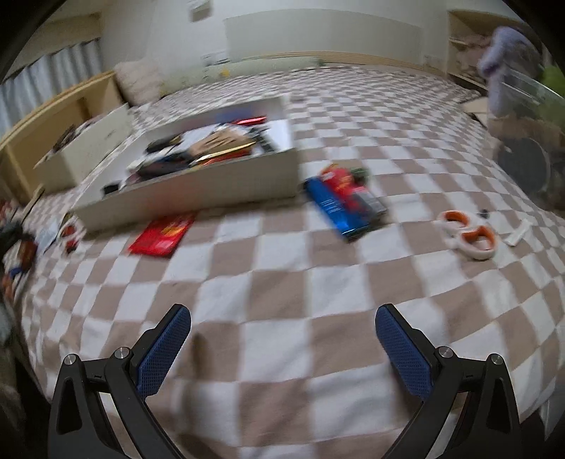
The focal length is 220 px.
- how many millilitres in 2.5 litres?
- 2.5 litres is 2500 millilitres.
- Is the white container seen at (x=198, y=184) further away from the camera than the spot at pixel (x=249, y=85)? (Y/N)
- N
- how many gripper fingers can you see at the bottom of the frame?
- There are two gripper fingers.
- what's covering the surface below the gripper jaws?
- A checkered cloth
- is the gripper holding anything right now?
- No, its jaws are open and empty.
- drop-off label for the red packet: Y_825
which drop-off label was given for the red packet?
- The red packet's drop-off label is Y_825.
